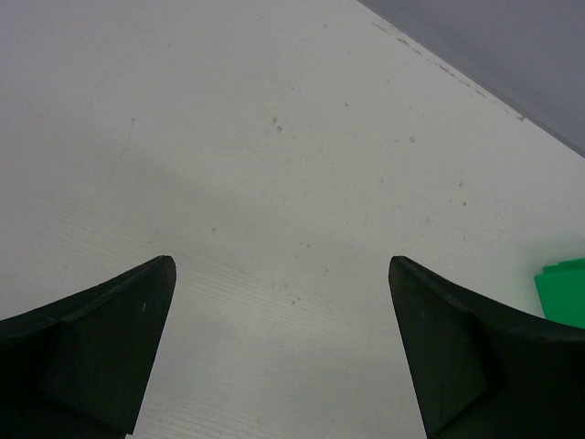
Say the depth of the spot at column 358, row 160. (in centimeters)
41 centimeters or so.
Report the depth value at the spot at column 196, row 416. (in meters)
Somewhere near 0.28 meters.
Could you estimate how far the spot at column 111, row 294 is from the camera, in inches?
4 inches or so.
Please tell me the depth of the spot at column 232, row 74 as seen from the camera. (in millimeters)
Somewhere near 374 millimeters.
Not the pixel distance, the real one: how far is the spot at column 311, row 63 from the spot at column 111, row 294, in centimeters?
Somewhere around 39 centimeters.
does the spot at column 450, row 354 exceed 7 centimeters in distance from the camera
Yep.
